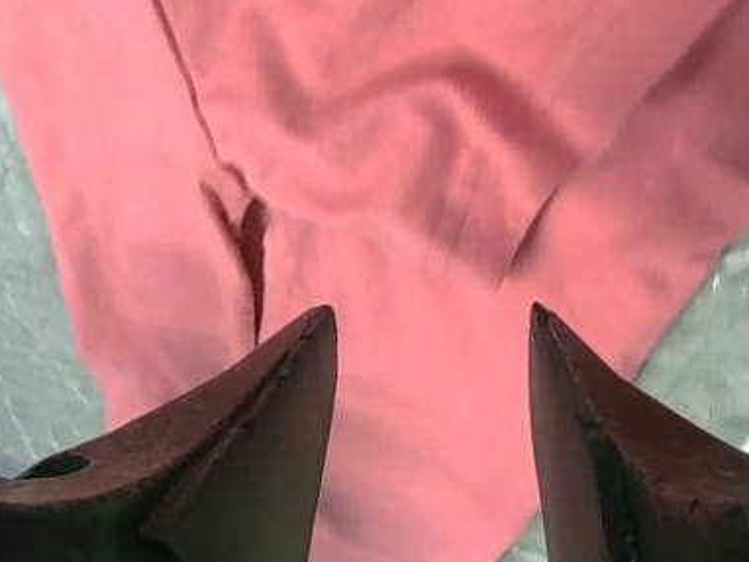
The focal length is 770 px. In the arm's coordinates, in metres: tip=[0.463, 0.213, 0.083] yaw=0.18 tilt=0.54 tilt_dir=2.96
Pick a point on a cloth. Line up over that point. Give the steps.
Cloth: at (426, 49)
Spot straight below the gripper: (553, 170)
Offset right in the picture ≈ -0.035 m
Offset up in the picture ≈ 0.024 m
Picture right, in the arm's axes = (cos(yaw), sin(yaw)) = (cos(0.18), sin(0.18)) = (0.984, 0.179)
Picture up, in the arm's axes = (-sin(yaw), cos(yaw)) = (-0.179, 0.984)
Move = offset right · picture right + offset up · picture up = -0.035 · (0.984, 0.179) + 0.024 · (-0.179, 0.984) = (-0.039, 0.017) m
Goal = tip + move = (0.463, 0.213) + (-0.039, 0.017) = (0.424, 0.230) m
Distance to move = √((-0.039)² + 0.017²) = 0.043 m
Lined up to begin with (within 0.02 m)? 0.043 ≥ 0.02, so no
